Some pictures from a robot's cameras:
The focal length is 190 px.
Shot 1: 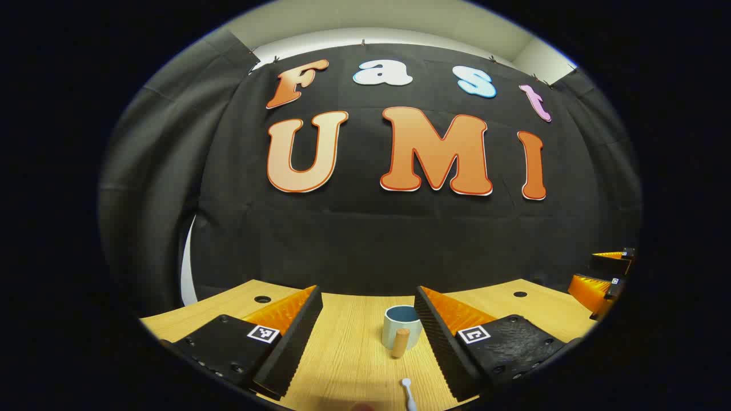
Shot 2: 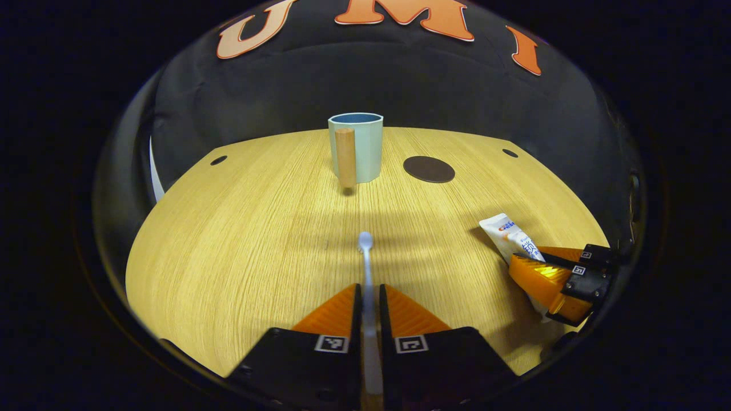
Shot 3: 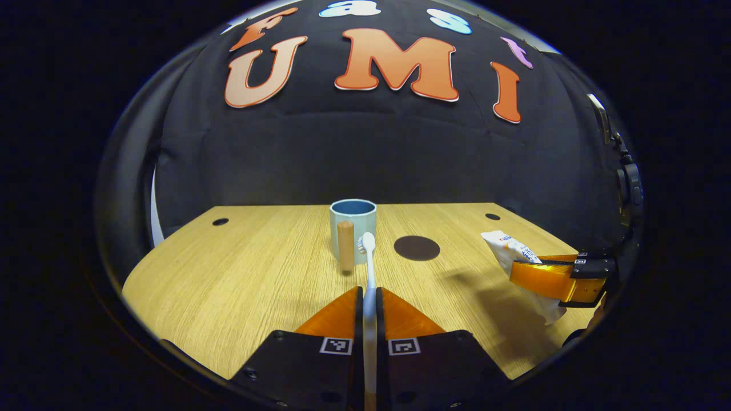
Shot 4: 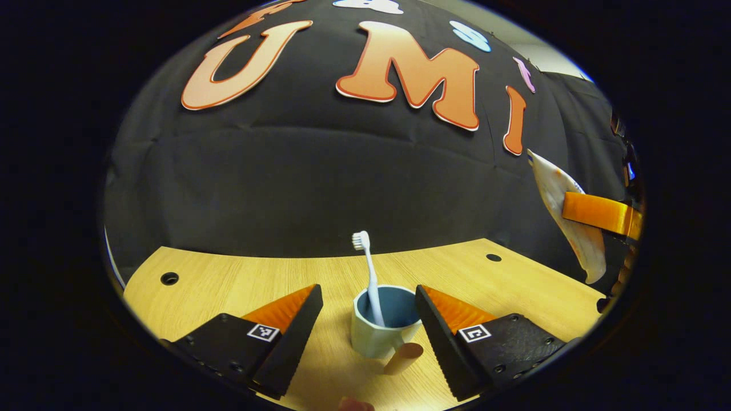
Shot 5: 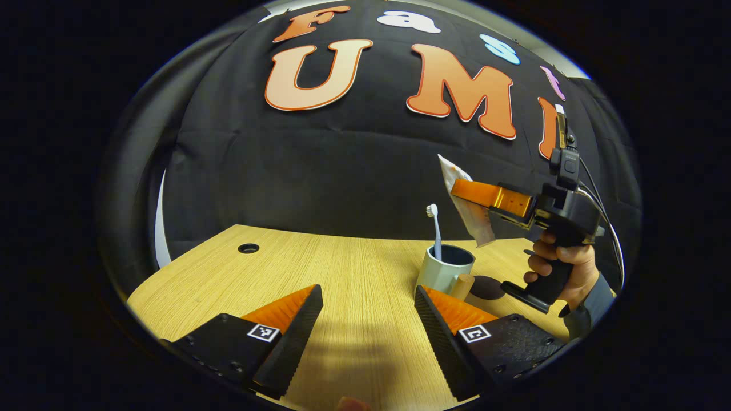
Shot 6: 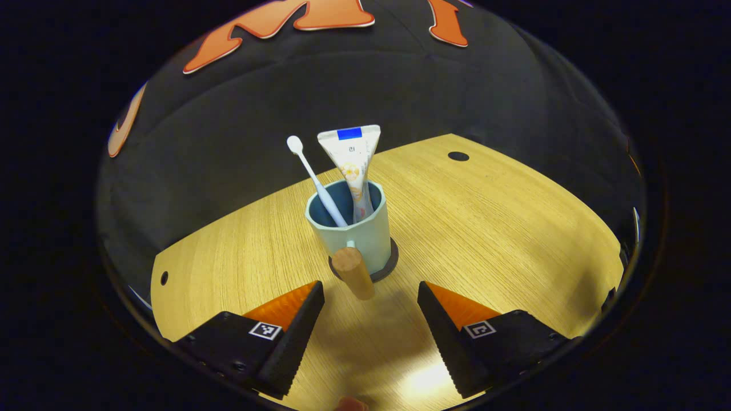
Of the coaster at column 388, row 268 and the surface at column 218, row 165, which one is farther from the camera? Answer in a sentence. Between the surface at column 218, row 165 and the coaster at column 388, row 268, the more distant from the lens is the surface at column 218, row 165.
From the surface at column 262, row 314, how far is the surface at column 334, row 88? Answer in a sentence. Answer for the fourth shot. The straight-line distance between the surface at column 262, row 314 and the surface at column 334, row 88 is 179 mm.
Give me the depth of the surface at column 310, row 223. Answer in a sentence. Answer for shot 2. The surface at column 310, row 223 lies at roughly 216 mm from the camera.
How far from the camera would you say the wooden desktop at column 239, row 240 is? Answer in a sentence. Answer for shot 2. The estimated depth of the wooden desktop at column 239, row 240 from the camera is 193 mm.
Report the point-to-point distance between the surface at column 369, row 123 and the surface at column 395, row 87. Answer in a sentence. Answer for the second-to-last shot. In the real scene, the surface at column 369, row 123 and the surface at column 395, row 87 are separated by 64 mm, point to point.
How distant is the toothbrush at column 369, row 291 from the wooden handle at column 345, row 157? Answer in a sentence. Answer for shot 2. distance from the wooden handle at column 345, row 157 to the toothbrush at column 369, row 291 is roughly 157 mm
